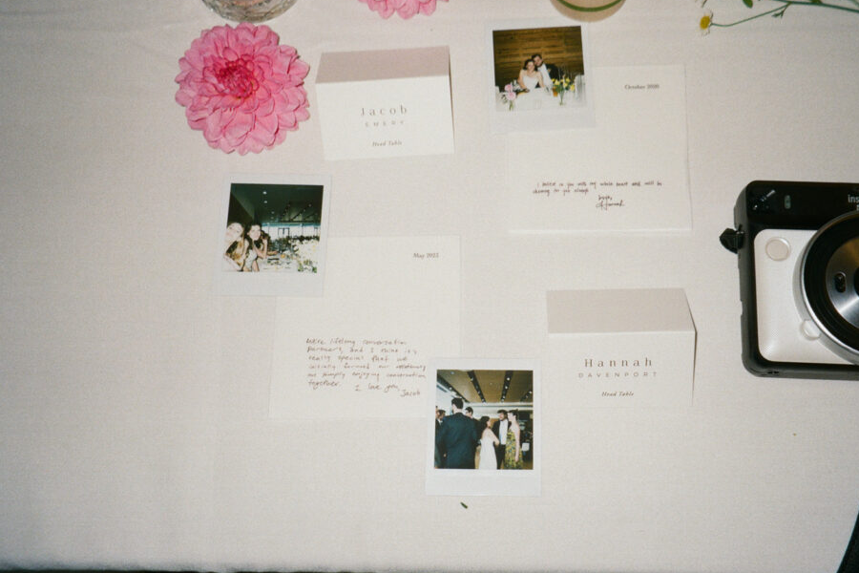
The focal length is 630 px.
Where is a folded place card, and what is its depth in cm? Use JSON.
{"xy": [619, 348], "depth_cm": 37.6}
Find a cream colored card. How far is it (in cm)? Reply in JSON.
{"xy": [368, 330], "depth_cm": 40.3}
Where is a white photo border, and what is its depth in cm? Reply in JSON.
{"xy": [483, 476], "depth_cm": 38.7}
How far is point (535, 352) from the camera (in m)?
0.40
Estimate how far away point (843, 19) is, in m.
0.43
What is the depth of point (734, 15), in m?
0.44
